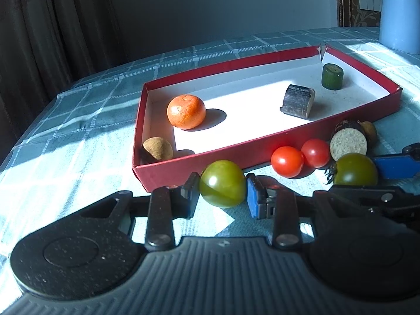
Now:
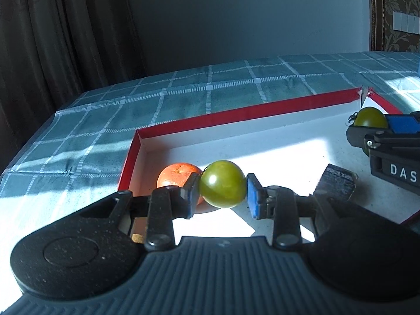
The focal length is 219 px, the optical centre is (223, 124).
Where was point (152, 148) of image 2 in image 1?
[157, 99]
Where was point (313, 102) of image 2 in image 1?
[280, 57]
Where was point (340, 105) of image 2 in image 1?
[303, 59]
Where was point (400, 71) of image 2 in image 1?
[361, 39]
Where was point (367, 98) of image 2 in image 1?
[325, 53]
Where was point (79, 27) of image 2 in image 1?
[68, 23]
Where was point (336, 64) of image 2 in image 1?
[303, 37]
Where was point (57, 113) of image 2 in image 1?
[58, 95]
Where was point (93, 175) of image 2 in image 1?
[106, 125]
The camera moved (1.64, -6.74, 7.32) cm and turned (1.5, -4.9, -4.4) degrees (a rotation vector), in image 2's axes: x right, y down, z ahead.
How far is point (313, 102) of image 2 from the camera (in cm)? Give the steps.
Same point in image 1: (280, 57)
Lens distortion: too large to triangulate
Depth by eye ≈ 26.6 cm
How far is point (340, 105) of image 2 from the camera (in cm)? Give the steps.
Same point in image 1: (303, 59)
Lens distortion: too large to triangulate
Depth by eye ≈ 27.3 cm
